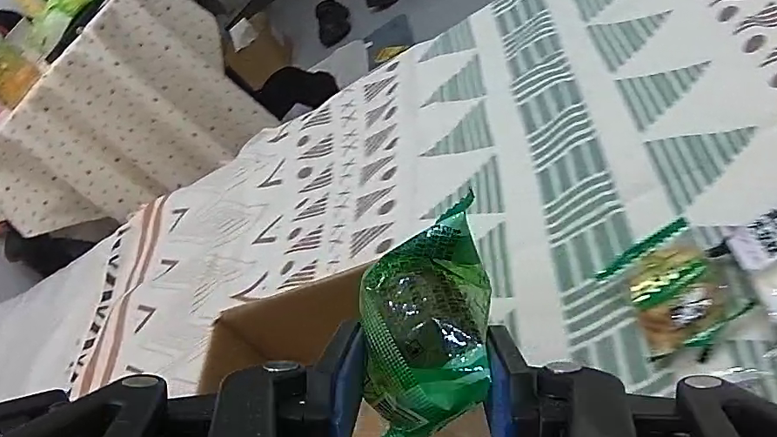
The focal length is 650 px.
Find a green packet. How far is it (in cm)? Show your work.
Pixel: (423, 301)
Endpoints: (360, 321), (487, 315)
Size in pixels = √((487 - 360)² + (321 - 315)²) = 127 px
Actual size ≈ 2.7 cm
Distance = focal length × actual size / size in pixels = 650 × 2.7 / 127 = 13.8 cm
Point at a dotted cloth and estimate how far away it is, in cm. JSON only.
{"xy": [137, 113], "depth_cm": 94.9}
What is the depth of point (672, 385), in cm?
29.3
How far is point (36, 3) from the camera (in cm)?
106.9
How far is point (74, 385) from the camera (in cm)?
68.7
